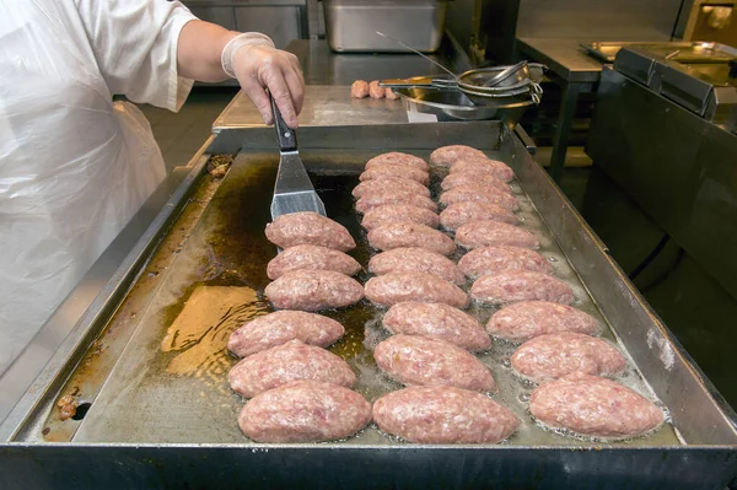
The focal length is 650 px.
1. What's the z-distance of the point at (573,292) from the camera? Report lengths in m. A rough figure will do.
around 0.92 meters
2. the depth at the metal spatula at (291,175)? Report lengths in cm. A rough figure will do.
around 105 centimeters
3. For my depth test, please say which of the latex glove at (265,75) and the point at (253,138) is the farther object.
the point at (253,138)
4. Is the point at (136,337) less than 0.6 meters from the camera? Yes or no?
no
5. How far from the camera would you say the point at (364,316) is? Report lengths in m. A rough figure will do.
around 0.88 meters
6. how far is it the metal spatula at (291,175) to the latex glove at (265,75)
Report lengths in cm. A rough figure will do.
around 16 centimeters
